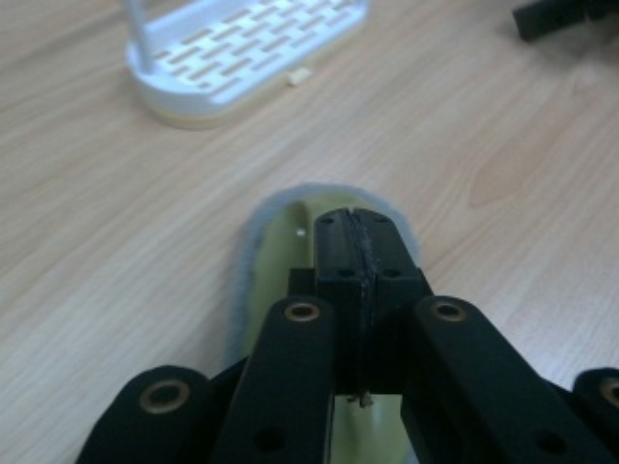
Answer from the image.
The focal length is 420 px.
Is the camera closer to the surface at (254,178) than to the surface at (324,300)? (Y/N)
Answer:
N
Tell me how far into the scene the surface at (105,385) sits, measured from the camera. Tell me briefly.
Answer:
About 17.0 cm from the camera.
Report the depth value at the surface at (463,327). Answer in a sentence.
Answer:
I'd estimate 7.0 cm.
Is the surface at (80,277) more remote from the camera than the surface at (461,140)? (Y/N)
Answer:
N
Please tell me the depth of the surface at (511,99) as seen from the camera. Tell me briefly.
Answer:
26.8 cm, roughly.
